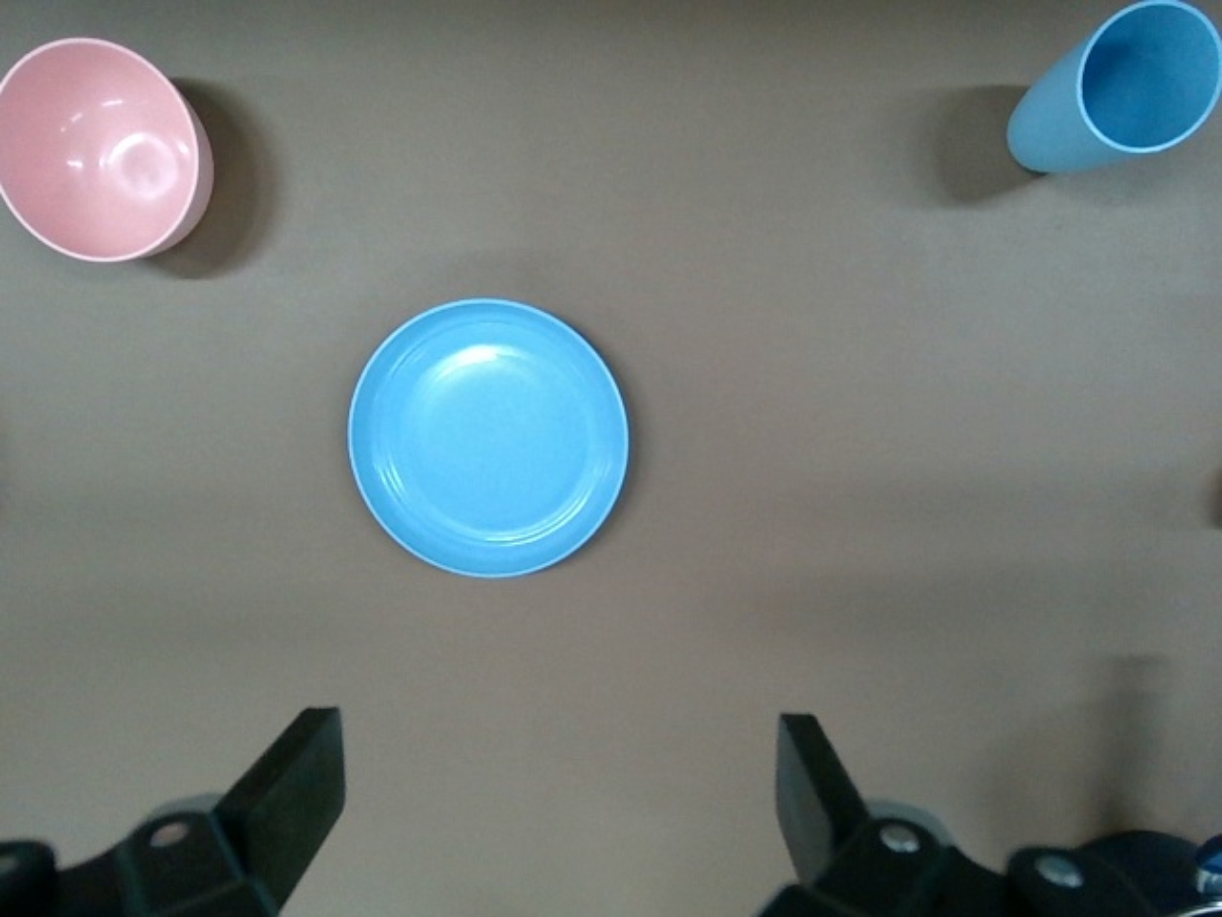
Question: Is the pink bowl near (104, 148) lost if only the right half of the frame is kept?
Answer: yes

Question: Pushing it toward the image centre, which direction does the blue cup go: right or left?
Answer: left

